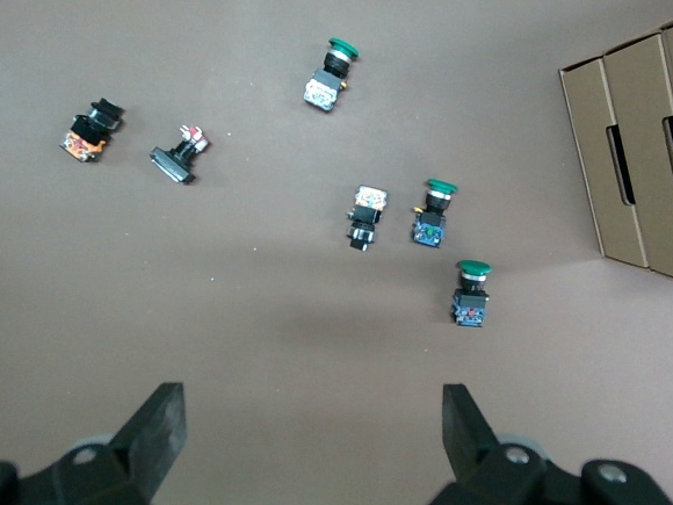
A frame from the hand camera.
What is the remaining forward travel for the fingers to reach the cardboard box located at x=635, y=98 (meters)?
Roughly 0.281 metres.
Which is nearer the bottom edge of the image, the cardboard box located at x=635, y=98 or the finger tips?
The finger tips are closer to the bottom edge than the cardboard box located at x=635, y=98.
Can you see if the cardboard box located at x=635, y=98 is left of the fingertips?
No.
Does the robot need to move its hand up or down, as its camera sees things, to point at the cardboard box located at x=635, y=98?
The gripper should go up.
